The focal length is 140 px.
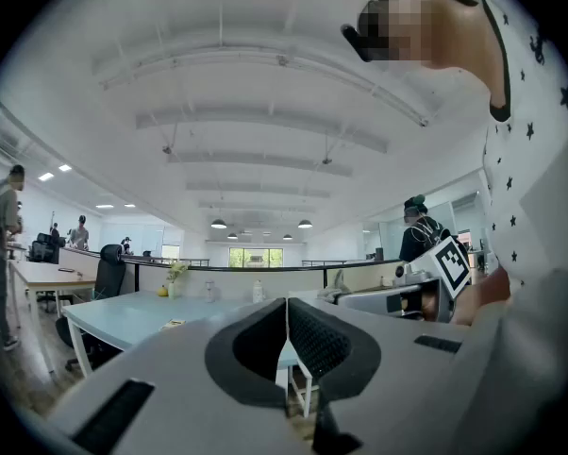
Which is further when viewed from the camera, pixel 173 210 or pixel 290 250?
pixel 290 250

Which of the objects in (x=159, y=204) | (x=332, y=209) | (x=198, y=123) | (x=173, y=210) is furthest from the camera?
(x=332, y=209)

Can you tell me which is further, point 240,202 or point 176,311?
point 240,202

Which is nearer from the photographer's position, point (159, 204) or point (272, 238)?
point (159, 204)

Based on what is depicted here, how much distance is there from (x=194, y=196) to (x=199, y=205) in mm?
521

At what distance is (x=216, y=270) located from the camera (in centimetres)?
111.9

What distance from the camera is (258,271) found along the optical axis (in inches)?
47.01

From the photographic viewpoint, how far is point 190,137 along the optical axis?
8.261 ft

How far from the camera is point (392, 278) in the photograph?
57.01 inches

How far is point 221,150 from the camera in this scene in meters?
3.236

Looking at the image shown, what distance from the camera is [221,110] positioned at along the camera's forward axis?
2075 millimetres

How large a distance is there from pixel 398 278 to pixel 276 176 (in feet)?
15.099

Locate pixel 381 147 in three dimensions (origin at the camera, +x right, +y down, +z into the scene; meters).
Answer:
(2.366, -1.945, 2.796)

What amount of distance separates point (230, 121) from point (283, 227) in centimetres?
499.0

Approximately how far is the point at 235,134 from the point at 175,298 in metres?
3.220

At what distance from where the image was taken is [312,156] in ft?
11.675

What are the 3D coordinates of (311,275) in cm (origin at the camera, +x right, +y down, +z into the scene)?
(26.0, 44.7, 127.9)

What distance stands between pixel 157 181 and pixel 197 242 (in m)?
3.208

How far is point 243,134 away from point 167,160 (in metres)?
2.273

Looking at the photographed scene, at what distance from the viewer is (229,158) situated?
345.6 cm

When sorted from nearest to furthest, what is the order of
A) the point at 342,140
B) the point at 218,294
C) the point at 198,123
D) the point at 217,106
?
the point at 218,294 < the point at 217,106 < the point at 198,123 < the point at 342,140

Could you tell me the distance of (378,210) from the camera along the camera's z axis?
11.112 feet

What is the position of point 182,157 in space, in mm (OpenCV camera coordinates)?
(-2687, -1868, 3095)
